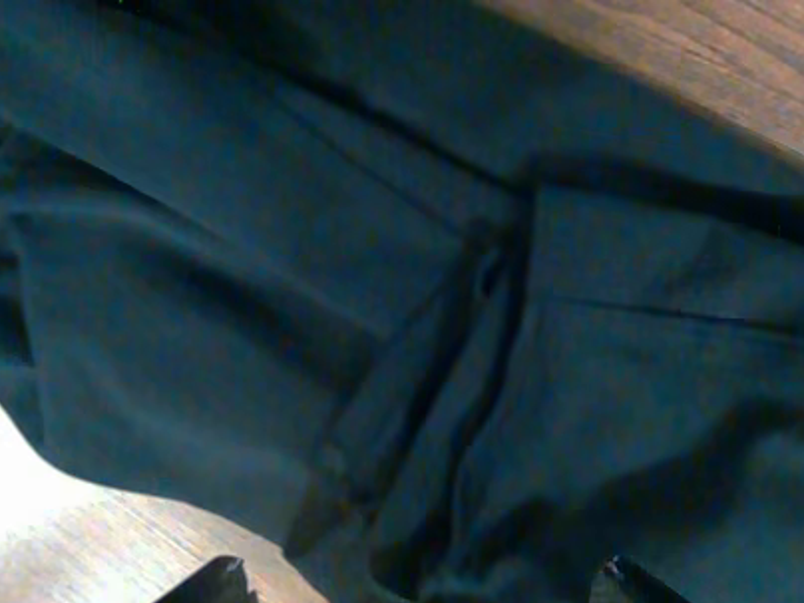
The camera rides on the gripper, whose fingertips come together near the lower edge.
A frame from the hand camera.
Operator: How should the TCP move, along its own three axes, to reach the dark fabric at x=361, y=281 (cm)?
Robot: Left: 2.0 cm / up: 0.6 cm / forward: 12.8 cm
